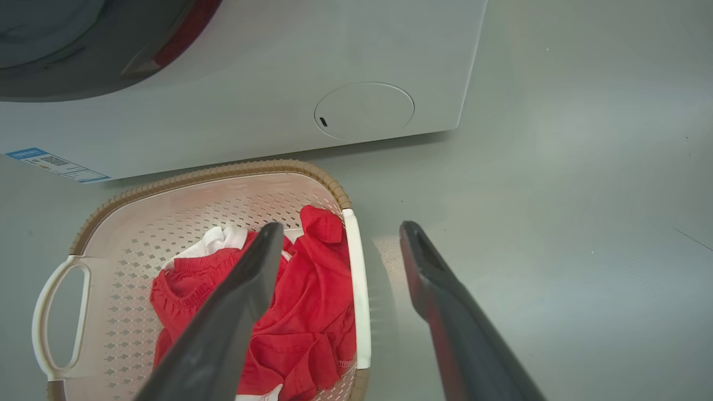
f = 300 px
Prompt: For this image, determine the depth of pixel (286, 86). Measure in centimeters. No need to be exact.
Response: 30 centimeters

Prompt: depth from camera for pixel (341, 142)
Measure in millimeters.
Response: 386 millimeters

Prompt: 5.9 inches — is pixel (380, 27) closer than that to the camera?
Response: no

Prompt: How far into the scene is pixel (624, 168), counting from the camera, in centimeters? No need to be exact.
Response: 31 centimeters

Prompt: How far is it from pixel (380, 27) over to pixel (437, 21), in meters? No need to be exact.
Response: 0.05 meters

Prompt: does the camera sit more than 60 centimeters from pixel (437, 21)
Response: no

